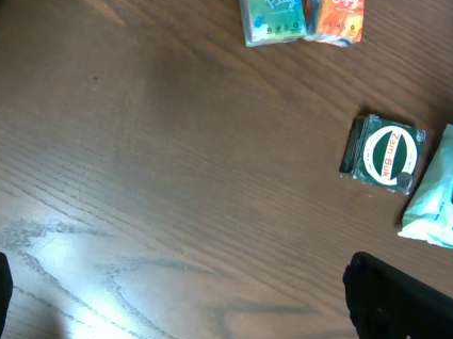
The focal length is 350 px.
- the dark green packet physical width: 67 millimetres
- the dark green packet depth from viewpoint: 324 millimetres
